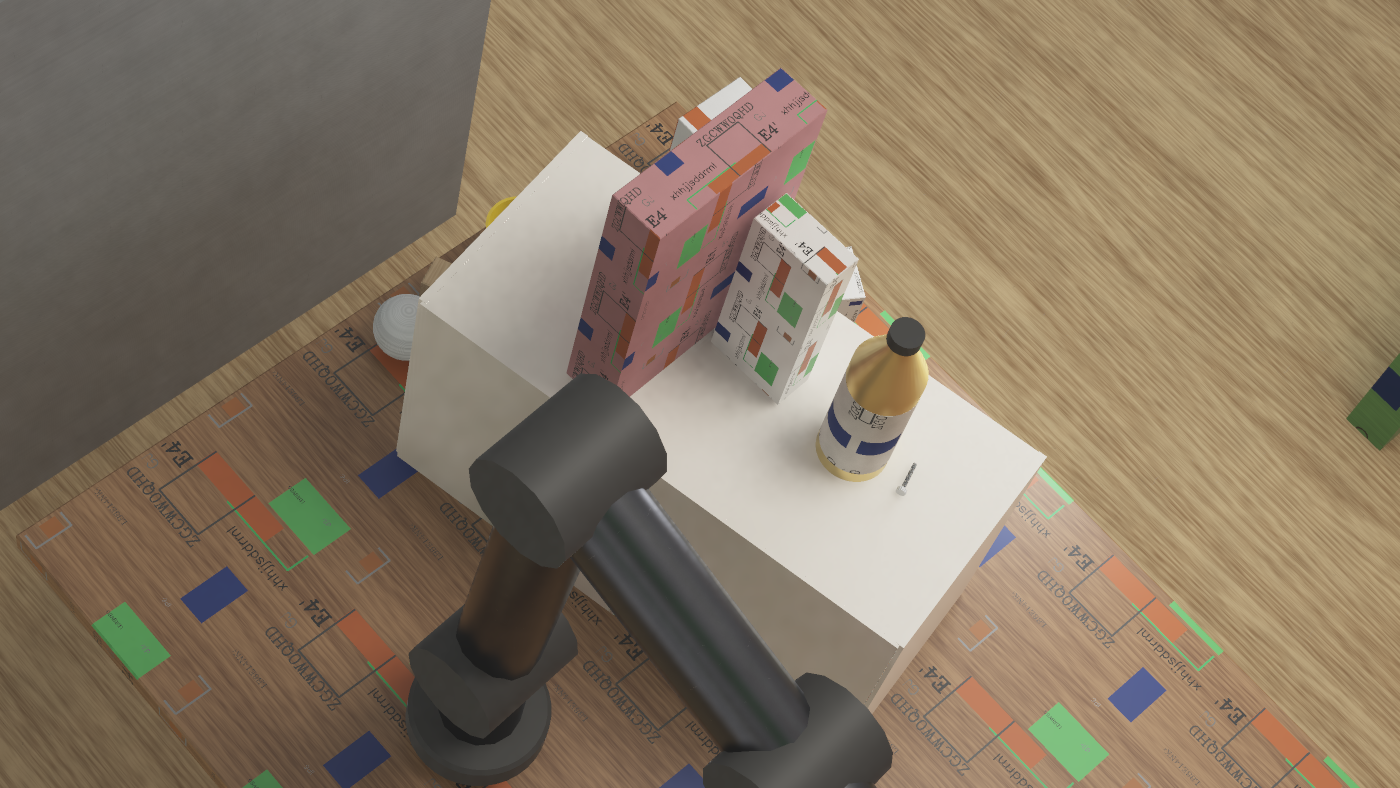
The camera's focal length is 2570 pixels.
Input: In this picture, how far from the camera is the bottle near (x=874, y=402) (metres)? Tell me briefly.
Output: About 2.15 meters.
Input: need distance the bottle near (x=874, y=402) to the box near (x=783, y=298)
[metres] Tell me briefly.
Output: The distance is about 0.12 meters.
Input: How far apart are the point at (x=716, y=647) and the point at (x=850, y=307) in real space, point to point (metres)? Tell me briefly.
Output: Roughly 0.71 meters.
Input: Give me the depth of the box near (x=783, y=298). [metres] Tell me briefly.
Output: 2.17 meters, roughly.
